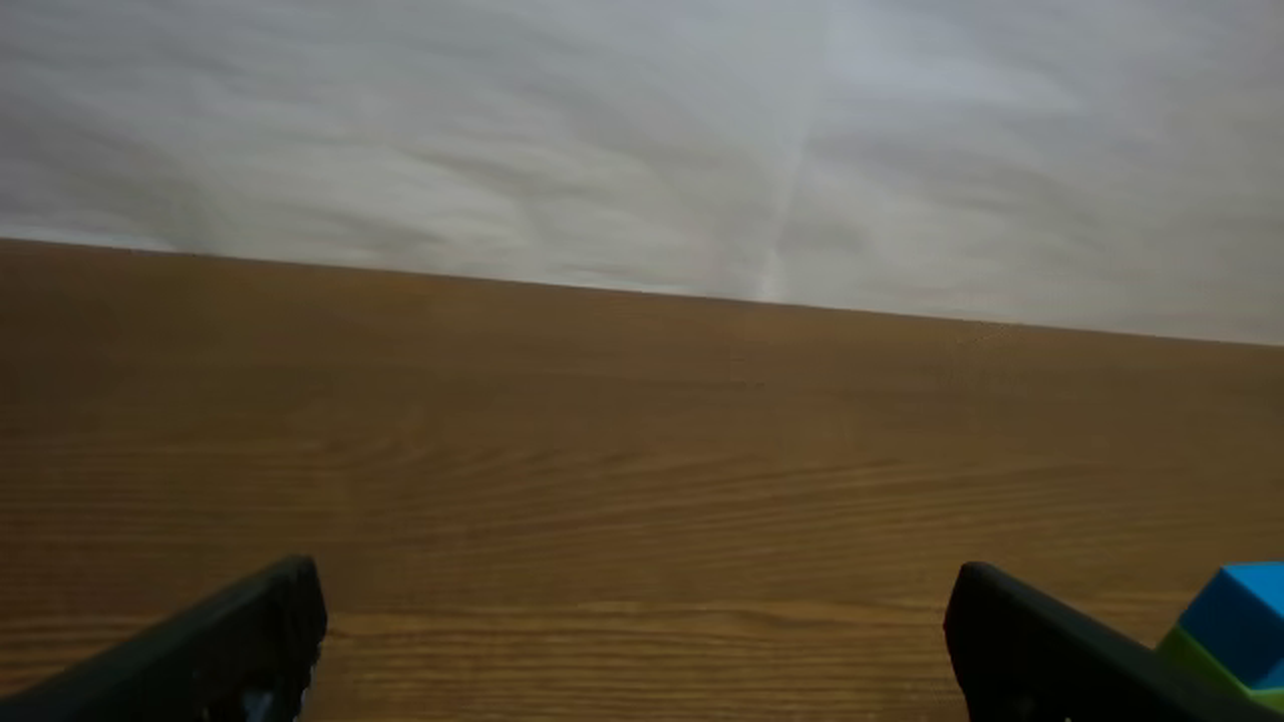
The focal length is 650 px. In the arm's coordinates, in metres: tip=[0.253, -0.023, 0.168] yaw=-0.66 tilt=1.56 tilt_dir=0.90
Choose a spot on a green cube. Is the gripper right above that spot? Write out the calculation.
Green cube: pixel (1200, 656)
Spot straight below the gripper: below the image
Offset right in the image ≈ 0.214 m
Offset up in the image ≈ 0.099 m
Image right, in the arm's axes = (cos(yaw), sin(yaw)) = (cos(-0.66), sin(-0.66)) = (0.790, -0.613)
Image up, in the arm's axes = (-sin(yaw), cos(yaw)) = (0.613, 0.790)
Move = offset right · image right + offset up · image up = 0.214 · (0.790, -0.613) + 0.099 · (0.613, 0.790) = (0.230, -0.053) m
New position = tip + move = (0.253, -0.023) + (0.230, -0.053) = (0.483, -0.076) m
Distance to move = √(0.230² + (-0.053)²) = 0.236 m
Lined up (within 0.02 m)? 0.236 ≥ 0.02, so no
